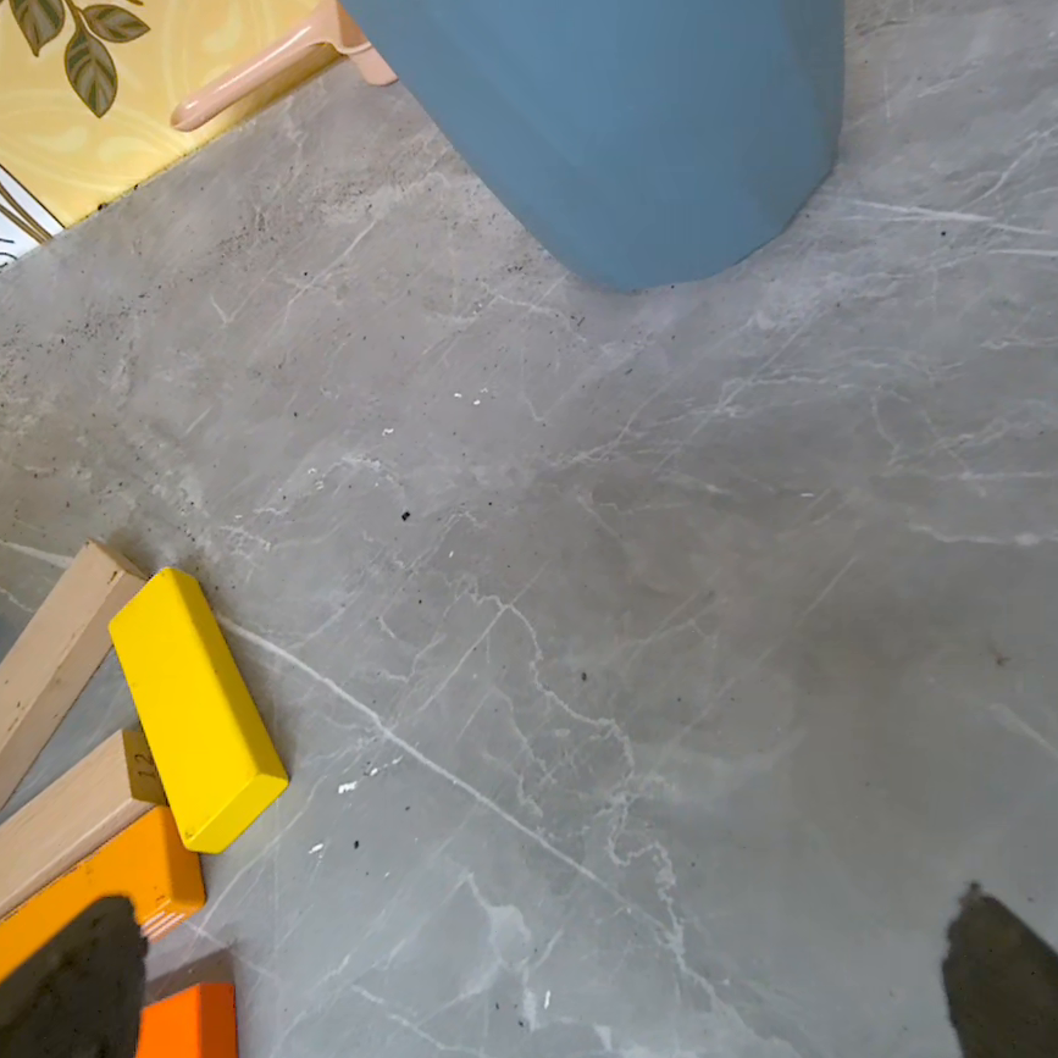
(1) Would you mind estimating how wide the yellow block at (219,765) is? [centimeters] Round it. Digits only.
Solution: 4
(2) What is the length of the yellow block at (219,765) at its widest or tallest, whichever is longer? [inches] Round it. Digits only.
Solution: 4
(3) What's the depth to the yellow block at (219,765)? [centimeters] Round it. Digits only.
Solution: 25
